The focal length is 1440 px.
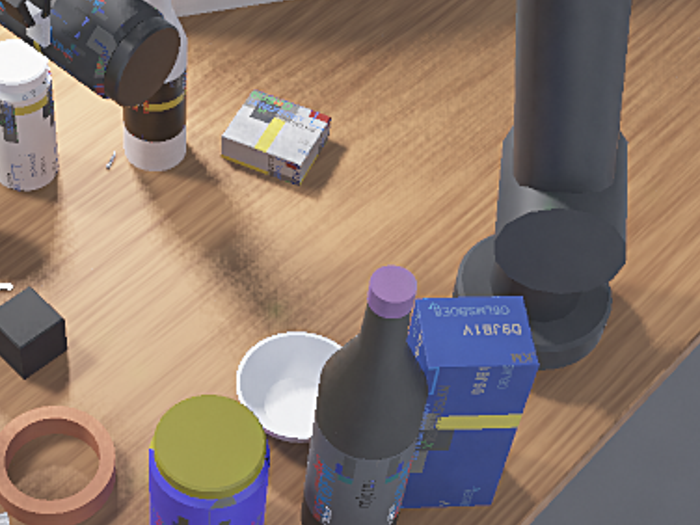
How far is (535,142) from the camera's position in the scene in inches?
43.21

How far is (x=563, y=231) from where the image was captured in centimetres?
113.5

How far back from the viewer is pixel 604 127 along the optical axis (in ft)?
3.550

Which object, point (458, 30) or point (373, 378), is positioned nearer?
point (373, 378)

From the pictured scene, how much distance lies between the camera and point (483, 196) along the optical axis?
138.5 cm

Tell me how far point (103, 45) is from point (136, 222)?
300 millimetres

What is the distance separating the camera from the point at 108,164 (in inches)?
53.53

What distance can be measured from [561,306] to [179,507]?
1.284ft

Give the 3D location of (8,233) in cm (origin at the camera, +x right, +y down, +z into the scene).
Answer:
(-31.2, -2.6, 130.1)

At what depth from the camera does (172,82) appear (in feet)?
4.214

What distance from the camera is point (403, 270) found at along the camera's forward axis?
0.928 meters

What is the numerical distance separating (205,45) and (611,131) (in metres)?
0.532

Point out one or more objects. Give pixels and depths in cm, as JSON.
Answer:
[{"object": "jar", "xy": [19, 116], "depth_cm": 125.2}, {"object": "block", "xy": [26, 332], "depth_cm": 117.7}]

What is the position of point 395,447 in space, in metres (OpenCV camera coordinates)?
(0.031, 0.129, 1.009)

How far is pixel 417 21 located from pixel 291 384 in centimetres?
48.9

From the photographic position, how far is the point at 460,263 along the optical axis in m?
1.289
